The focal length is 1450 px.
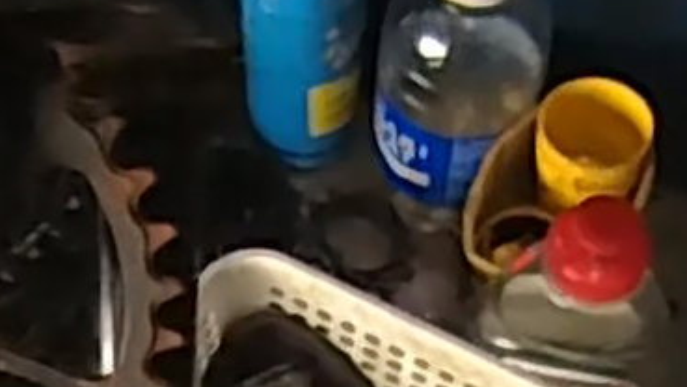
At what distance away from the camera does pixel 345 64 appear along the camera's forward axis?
1.857 feet

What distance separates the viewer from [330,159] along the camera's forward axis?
63.7 centimetres

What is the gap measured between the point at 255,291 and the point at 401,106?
0.089 meters

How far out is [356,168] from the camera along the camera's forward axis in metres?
0.631

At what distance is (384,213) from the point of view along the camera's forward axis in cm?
62.5

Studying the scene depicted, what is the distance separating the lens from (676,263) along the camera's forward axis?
0.650 m

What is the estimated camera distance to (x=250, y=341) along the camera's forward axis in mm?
547

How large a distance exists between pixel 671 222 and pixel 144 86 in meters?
0.366

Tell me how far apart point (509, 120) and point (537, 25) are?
0.036 metres

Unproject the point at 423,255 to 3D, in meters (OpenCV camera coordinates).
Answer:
(0.034, 0.026, 0.622)

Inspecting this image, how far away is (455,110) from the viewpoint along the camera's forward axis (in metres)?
0.538

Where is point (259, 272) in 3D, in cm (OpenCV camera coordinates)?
(-3.1, 2.9, 53.0)

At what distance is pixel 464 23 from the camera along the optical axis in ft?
1.708

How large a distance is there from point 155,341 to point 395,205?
315mm

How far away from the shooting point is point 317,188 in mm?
632

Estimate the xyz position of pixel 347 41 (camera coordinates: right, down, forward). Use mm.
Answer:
(1, -58, 557)

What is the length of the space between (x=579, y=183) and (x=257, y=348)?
0.438 feet
